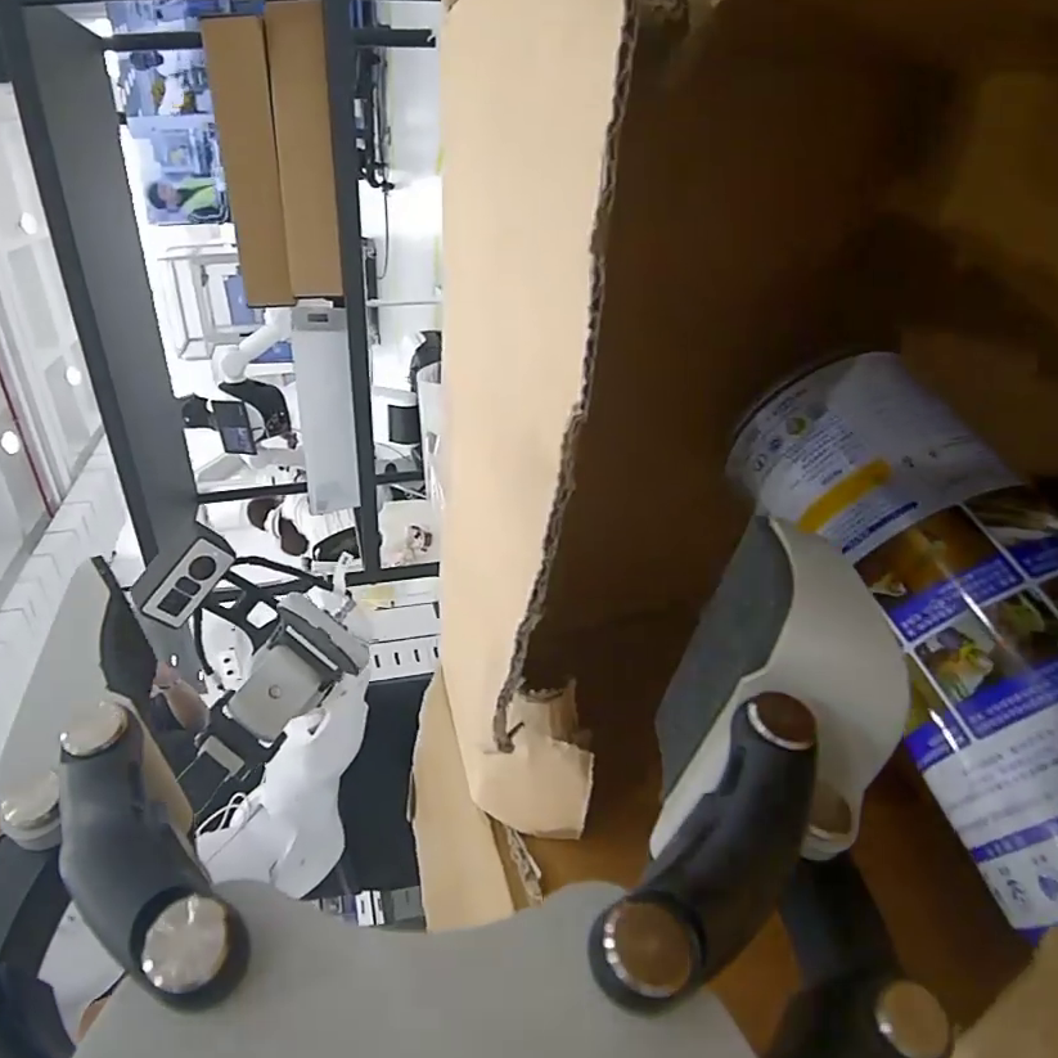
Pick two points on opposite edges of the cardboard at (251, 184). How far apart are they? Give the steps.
Physical size ≈ 31.2 cm
Edges: (231, 16), (267, 306)
Size in the image = √((267 − 231)² + (306 − 16)²) = 292 px
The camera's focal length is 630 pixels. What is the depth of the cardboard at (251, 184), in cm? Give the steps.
Depth = focal length × physical size ÷ size in the image = 630 × 31.2 ÷ 292 = 67.3 cm
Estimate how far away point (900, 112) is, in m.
0.19
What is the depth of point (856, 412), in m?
0.17
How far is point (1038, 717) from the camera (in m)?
0.13
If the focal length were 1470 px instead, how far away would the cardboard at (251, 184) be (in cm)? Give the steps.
Depth = focal length × physical size ÷ size in the image = 1470 × 31.2 ÷ 292 = 157.1 cm
